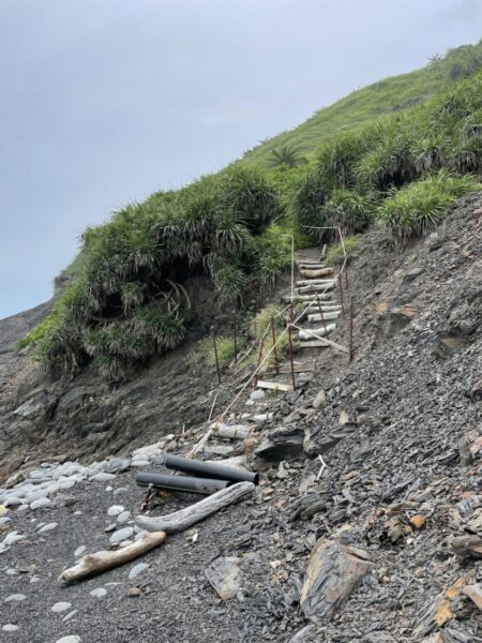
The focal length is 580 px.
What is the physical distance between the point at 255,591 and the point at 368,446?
4.91 ft

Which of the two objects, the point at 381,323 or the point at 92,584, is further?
the point at 381,323

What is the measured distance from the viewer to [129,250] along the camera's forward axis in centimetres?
1220

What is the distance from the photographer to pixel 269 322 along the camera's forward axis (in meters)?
10.1

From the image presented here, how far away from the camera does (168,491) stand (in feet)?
19.3

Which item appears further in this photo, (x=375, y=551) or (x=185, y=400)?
(x=185, y=400)

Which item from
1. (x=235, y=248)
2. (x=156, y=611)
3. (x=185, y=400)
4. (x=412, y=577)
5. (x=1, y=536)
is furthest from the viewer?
(x=235, y=248)

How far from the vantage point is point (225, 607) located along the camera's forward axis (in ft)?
11.6

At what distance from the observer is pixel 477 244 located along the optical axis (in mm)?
7496

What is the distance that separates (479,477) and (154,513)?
342cm

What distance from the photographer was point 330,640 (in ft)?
8.85

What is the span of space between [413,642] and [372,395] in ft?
10.2

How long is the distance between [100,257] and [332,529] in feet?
32.6

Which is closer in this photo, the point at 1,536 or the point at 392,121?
the point at 1,536

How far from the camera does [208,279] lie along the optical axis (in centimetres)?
1238

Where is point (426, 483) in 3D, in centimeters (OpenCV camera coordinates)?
(111, 97, 350)

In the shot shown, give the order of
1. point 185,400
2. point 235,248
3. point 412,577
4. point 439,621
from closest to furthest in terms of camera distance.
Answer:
point 439,621, point 412,577, point 185,400, point 235,248

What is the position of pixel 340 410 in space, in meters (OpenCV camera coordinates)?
(0.94, 0.85, 5.54)

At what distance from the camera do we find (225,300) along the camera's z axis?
1169cm

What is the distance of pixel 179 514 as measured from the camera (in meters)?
5.09

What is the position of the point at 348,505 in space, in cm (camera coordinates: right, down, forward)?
(71, 121, 386)

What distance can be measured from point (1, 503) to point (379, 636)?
5.76 meters

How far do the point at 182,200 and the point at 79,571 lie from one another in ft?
30.6
